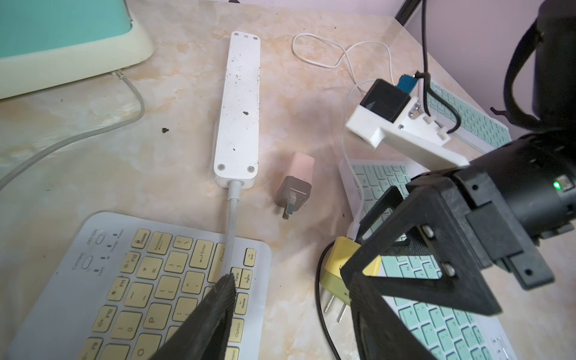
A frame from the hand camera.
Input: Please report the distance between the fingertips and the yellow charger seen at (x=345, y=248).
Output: The gap from the gripper tips to the yellow charger seen at (x=345, y=248) is around 0.102 m.
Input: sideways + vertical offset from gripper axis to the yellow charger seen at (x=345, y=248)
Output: The sideways and vertical offset from the gripper's axis to the yellow charger seen at (x=345, y=248) is 0.050 m right and 0.052 m down.
